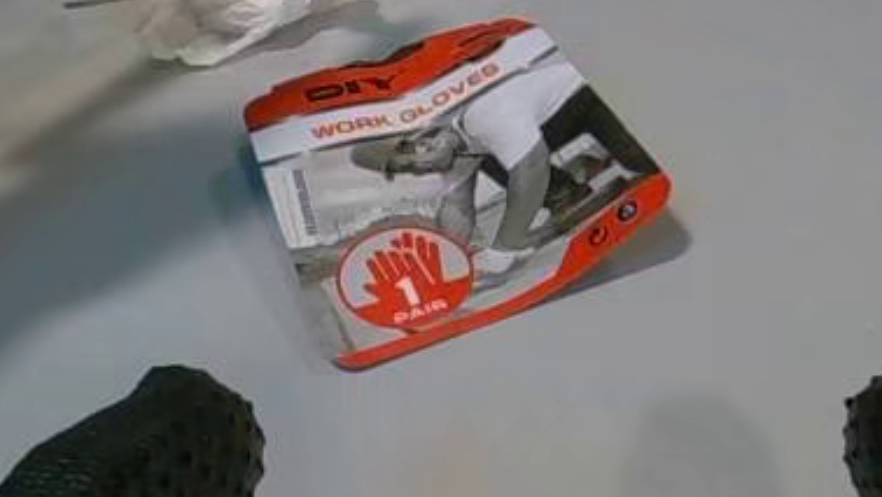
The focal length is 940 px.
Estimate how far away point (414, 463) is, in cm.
15.5
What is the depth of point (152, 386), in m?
0.088
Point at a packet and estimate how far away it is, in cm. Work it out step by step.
Position in the image: (449, 176)
Endpoints: (285, 238), (621, 126)
Size in pixels = sqrt((621 - 285)**2 + (238 - 126)**2) = 354 px
Physical size ~ 7.1 cm
Depth = focal length * physical size / size in pixels = 940 * 7.1 / 354 = 18.9 cm
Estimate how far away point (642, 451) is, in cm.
14.9
